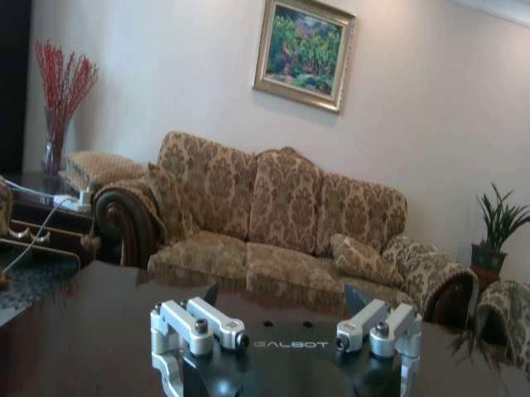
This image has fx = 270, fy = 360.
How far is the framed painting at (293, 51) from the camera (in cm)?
234.8
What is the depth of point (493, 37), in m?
2.451
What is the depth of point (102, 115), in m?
2.233
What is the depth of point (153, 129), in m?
2.276
